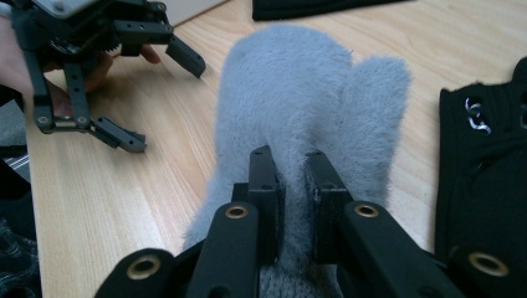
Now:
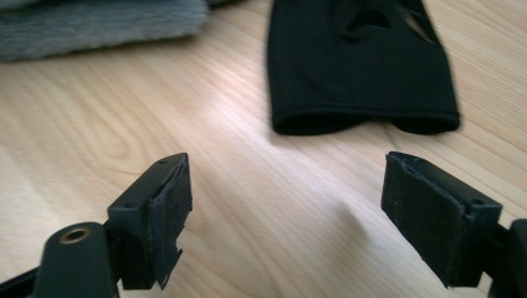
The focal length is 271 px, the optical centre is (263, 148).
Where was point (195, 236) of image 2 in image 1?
out of view
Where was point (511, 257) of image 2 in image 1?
on the gripper
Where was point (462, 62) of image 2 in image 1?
out of view
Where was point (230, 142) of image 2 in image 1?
out of view
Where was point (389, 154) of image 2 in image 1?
on the gripper
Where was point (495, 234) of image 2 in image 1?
on the gripper
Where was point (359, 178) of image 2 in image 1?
out of view
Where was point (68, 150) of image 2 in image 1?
out of view
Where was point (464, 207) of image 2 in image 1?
on the gripper
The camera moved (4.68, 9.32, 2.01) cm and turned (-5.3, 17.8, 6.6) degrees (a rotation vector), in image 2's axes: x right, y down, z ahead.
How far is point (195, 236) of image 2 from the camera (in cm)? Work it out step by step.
Same point in image 1: out of view, so can't triangulate
Estimated depth ≈ 10.7 cm
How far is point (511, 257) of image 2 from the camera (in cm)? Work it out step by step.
Same point in image 1: it moves with the camera, so can't triangulate
Estimated depth ≈ 5.5 cm
